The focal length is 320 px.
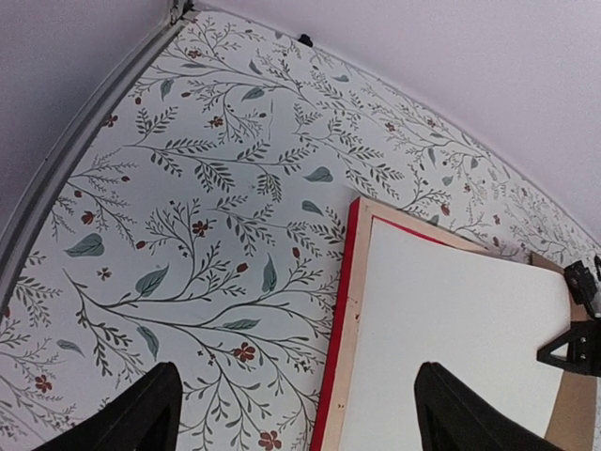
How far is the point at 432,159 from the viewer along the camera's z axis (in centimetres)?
40.1

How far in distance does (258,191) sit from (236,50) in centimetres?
19.8

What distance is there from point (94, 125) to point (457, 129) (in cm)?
50.7

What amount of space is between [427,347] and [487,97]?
38.8cm

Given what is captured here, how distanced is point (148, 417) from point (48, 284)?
197mm

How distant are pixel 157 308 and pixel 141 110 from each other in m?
0.19

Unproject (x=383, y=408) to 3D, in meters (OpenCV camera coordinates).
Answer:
(0.077, 0.169, 0.248)

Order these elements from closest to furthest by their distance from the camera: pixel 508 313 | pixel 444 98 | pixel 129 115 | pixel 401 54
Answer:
1. pixel 129 115
2. pixel 508 313
3. pixel 401 54
4. pixel 444 98

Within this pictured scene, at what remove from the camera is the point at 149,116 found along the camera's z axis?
27.8 centimetres

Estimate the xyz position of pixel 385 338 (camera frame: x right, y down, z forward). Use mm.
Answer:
(79, 106, 268)

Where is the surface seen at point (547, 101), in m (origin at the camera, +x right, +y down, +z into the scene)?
(0.399, -0.190, 0.380)

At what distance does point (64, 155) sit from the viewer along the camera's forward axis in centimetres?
25.8

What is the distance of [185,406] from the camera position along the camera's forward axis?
0.653ft

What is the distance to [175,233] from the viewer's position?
9.74 inches

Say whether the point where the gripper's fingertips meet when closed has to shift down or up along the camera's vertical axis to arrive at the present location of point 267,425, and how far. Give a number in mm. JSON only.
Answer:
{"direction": "down", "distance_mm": 107}

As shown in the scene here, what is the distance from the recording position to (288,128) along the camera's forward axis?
330mm

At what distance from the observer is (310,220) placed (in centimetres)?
29.7

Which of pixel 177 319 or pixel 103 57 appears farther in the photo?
pixel 103 57

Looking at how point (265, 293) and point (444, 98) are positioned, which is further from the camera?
point (444, 98)

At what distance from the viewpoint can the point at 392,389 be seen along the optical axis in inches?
10.08

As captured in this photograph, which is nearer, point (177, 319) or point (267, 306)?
point (177, 319)

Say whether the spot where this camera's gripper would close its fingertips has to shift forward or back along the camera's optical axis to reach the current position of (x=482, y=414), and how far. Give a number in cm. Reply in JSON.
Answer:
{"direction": "back", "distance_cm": 3.6}

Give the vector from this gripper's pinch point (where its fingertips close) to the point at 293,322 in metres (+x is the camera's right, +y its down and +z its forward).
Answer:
(-0.004, 0.032, 0.160)

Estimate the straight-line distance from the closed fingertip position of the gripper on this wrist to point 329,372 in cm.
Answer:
16.4

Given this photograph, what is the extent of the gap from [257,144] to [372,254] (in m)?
0.15

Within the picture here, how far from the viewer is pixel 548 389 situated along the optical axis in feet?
0.89

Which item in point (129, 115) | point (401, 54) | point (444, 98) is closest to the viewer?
point (129, 115)
